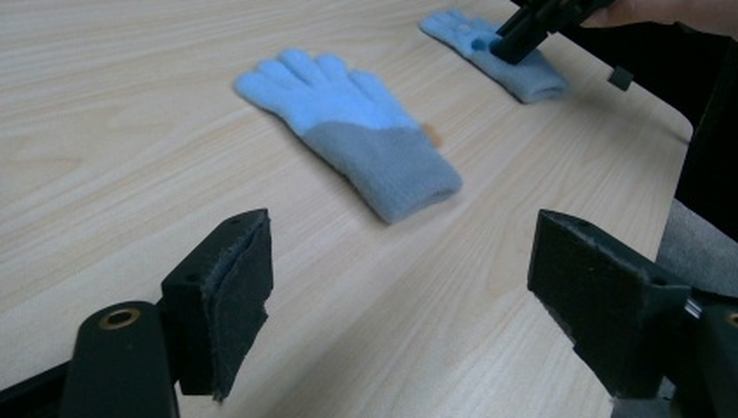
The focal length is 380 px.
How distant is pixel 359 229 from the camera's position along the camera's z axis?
18.1 cm

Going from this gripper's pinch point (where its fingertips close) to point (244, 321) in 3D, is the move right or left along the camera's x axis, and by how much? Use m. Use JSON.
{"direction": "left", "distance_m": 0.036}

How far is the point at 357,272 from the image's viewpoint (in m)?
0.167

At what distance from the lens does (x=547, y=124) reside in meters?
0.291

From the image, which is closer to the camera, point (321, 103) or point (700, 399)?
point (700, 399)

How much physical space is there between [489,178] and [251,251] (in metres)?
0.182

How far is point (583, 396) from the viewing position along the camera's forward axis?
0.162 metres

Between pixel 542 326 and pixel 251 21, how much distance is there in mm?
257

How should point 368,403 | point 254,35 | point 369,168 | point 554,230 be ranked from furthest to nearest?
1. point 254,35
2. point 369,168
3. point 368,403
4. point 554,230

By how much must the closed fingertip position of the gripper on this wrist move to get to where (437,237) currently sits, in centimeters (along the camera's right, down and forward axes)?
(2.5, 0.7, 7.8)

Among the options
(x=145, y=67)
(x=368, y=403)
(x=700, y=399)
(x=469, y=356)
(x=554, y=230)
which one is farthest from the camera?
(x=145, y=67)

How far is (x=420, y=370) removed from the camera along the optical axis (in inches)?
5.87

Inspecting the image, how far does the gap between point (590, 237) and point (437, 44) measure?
0.275m

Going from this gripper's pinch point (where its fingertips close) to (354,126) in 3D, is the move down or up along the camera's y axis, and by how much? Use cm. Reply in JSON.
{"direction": "up", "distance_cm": 5.1}

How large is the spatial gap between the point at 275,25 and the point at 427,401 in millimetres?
250

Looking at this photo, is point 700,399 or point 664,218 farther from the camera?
point 664,218

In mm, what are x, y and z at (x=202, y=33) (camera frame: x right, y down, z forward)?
(-104, -109, 234)

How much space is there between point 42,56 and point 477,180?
0.783ft

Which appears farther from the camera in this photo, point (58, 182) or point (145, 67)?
point (145, 67)

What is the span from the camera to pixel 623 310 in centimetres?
7.1

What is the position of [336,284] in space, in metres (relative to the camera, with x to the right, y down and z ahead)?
(-0.014, 0.032, 0.161)

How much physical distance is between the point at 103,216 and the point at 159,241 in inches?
0.94

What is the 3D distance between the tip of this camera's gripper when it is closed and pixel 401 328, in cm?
6.1

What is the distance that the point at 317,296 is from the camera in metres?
0.155

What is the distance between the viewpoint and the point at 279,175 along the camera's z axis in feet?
0.611

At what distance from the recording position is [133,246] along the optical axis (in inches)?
5.71

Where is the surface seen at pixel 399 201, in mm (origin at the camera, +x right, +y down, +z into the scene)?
(14, -4, 177)
